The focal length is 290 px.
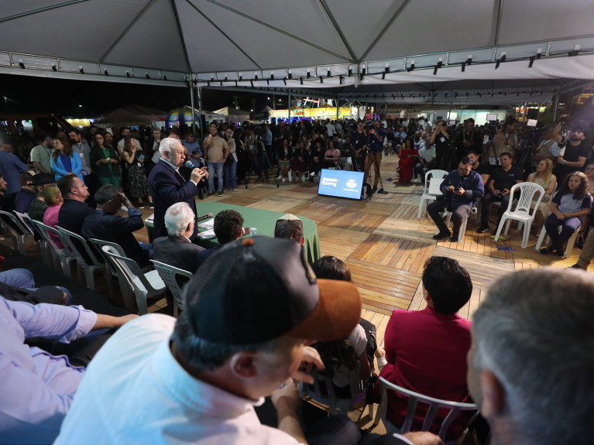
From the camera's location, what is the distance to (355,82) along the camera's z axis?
20.0 feet

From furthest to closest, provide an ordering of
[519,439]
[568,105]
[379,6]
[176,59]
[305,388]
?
[568,105]
[176,59]
[379,6]
[305,388]
[519,439]

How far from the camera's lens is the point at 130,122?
40.9ft

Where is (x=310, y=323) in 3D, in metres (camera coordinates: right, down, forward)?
(0.03, 0.22, 0.65)

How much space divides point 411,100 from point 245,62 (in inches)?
511

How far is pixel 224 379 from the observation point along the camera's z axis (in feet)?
2.06

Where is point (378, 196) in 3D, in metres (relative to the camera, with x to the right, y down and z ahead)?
(2.13, -0.66, 7.60)

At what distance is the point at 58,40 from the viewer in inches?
222

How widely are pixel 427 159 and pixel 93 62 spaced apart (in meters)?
8.43

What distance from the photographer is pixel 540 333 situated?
0.46 m

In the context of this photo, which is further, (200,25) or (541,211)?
(200,25)

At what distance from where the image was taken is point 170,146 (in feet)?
10.2

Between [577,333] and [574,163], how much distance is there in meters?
7.00

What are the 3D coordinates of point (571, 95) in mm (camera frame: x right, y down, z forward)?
(11710, -5416, 12142)

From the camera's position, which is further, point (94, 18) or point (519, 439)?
point (94, 18)

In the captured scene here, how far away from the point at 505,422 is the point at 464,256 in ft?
14.5

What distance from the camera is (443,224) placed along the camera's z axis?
16.3 feet

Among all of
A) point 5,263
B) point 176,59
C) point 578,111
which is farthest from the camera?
point 578,111

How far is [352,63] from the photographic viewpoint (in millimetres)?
5994

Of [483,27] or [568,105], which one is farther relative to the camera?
[568,105]

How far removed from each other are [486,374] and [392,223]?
545 centimetres

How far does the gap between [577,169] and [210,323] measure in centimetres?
745

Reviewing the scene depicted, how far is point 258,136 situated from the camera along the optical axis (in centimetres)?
1098
